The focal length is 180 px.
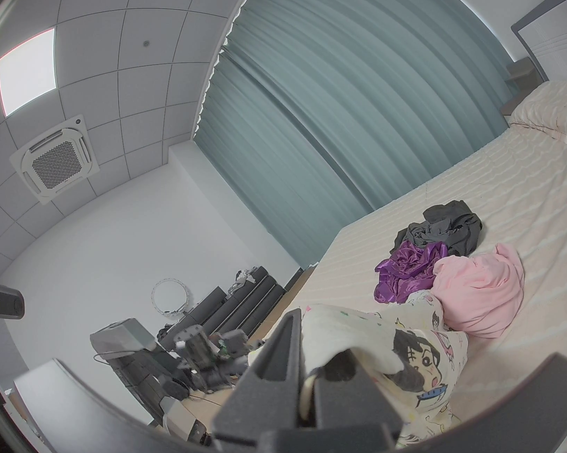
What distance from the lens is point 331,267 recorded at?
1.109m

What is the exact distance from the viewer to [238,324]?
210.4 centimetres

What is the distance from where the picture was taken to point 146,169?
251.7 centimetres

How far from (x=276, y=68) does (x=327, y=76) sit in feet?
1.774

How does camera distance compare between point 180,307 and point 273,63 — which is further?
point 180,307

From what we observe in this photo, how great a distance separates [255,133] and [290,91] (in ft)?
2.204

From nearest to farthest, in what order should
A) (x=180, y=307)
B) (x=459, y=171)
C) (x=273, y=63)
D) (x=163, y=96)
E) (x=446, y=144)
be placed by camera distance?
(x=459, y=171) → (x=446, y=144) → (x=273, y=63) → (x=163, y=96) → (x=180, y=307)

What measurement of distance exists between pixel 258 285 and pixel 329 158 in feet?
6.082

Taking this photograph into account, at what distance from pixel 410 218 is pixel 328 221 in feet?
4.103

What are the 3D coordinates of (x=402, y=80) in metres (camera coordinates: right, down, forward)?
(0.833, -1.045, 0.883)

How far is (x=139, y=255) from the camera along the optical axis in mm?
2117

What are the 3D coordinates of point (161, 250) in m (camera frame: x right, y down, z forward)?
(-1.727, 0.352, 2.298)

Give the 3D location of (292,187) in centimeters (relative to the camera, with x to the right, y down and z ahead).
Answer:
(10.0, -45.0, 208.5)

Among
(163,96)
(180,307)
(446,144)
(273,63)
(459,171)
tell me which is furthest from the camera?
(180,307)

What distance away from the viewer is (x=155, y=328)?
6.135 feet

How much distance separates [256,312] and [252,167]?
1.900 metres

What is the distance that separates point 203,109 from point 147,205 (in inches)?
65.37

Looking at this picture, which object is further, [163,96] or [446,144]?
[163,96]

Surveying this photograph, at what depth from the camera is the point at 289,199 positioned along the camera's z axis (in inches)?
87.31

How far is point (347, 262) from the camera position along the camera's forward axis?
99.0cm

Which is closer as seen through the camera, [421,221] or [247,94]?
[421,221]

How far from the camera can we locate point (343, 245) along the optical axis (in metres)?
1.265

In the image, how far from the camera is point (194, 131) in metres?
2.637
